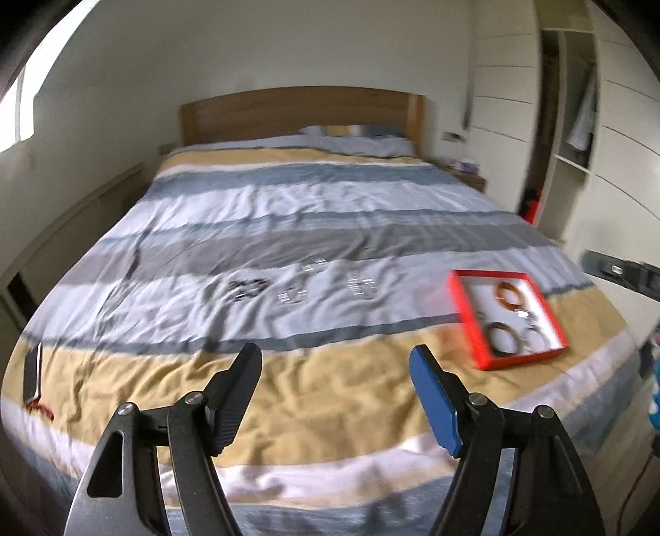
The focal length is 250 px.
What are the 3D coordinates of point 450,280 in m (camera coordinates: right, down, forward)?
(0.227, -0.001, 0.465)

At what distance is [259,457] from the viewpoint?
8.84 inches

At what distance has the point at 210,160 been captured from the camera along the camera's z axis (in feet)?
4.018

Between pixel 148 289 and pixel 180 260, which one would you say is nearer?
pixel 148 289

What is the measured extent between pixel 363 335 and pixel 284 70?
1891mm

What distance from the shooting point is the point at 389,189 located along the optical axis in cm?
94.3

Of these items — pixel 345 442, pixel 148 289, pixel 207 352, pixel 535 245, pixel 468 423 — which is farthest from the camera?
pixel 535 245

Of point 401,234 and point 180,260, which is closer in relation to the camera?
point 180,260

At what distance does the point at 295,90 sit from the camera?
4.653 ft

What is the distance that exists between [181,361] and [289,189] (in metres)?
0.751

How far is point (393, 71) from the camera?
1415mm

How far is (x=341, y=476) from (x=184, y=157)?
5.426ft

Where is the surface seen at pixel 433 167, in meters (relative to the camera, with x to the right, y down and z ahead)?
(0.595, -0.685, 1.346)

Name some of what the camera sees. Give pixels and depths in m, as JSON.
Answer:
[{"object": "tray", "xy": [460, 305], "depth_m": 0.417}]

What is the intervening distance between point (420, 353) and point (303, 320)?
12.26 inches

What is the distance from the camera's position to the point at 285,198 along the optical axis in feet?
2.704

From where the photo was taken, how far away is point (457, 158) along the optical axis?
6.227 feet

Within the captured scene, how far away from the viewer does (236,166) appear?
1.208 m
